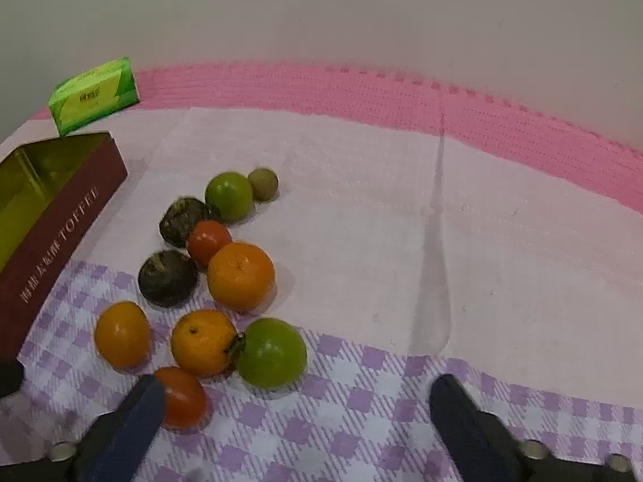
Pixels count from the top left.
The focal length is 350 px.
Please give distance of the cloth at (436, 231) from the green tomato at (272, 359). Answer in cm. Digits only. 15.9
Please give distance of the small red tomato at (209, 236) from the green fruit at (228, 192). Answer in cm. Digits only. 4.2
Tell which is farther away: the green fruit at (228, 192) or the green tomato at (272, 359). green fruit
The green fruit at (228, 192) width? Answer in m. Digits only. 0.037
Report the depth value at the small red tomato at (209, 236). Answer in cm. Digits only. 21.7
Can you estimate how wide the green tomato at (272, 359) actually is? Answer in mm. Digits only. 32
